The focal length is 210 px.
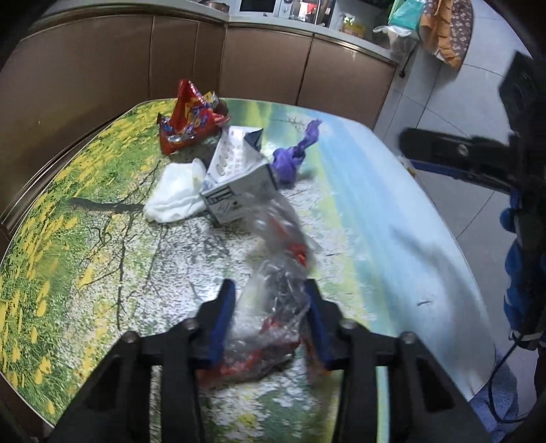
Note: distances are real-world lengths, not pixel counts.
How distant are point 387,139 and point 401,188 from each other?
31.55 inches

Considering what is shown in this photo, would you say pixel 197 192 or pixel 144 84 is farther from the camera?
pixel 144 84

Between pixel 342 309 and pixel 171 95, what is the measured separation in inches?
33.02

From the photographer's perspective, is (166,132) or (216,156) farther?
(166,132)

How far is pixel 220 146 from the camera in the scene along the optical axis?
17.4 centimetres

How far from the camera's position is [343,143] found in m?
0.336

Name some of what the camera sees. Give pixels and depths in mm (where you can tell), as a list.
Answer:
- counter [392, 211]: 224 mm
- clear plastic wrapper [273, 290]

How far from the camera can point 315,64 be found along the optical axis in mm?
795

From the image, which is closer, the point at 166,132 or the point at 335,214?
the point at 335,214

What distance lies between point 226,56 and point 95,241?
3.805 ft

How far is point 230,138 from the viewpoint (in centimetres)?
18.9

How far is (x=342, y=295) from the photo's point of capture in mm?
141

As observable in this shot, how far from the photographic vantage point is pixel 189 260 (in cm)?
14.0

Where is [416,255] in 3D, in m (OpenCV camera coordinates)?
(0.156, 0.027, 0.183)

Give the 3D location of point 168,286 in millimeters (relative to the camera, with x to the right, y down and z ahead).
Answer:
(-67, 38, 124)

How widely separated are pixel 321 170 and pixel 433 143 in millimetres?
176

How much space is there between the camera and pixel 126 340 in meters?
0.061

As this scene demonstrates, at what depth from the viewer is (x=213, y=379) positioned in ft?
0.291
